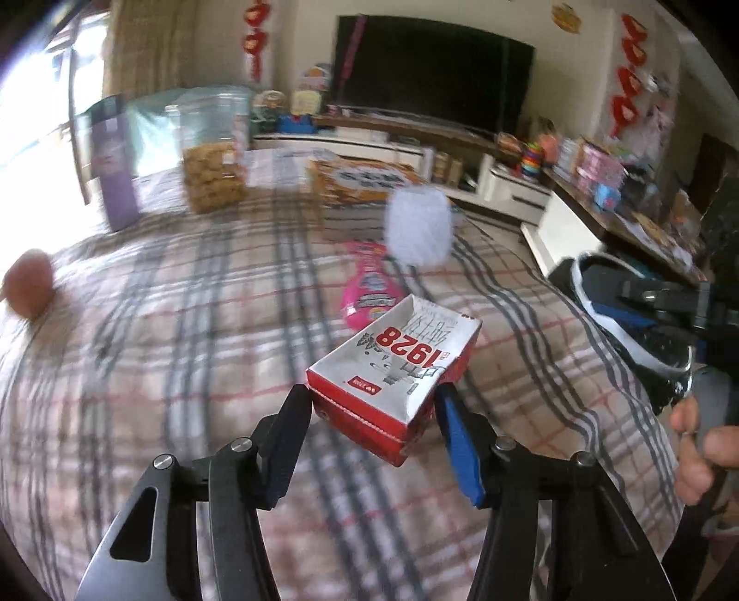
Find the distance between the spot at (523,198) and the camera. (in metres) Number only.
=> 1.38
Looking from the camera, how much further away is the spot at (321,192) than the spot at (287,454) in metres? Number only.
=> 0.19
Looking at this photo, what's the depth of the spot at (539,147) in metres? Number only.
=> 1.22
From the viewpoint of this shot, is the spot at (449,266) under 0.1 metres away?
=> no
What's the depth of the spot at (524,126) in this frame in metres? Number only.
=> 1.35
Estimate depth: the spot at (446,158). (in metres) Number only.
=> 1.44
